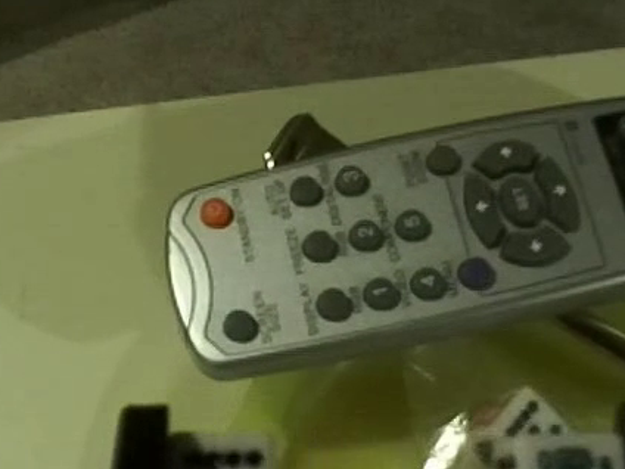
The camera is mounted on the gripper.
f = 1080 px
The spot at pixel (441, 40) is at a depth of 1414 millimetres.
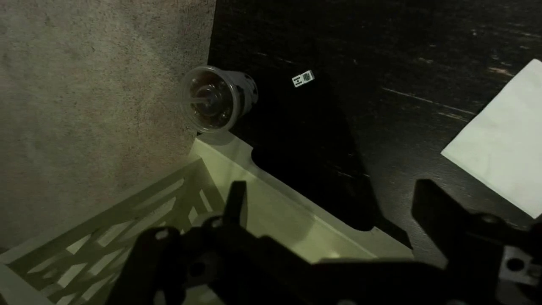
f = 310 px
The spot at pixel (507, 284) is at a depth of 507 millimetres.
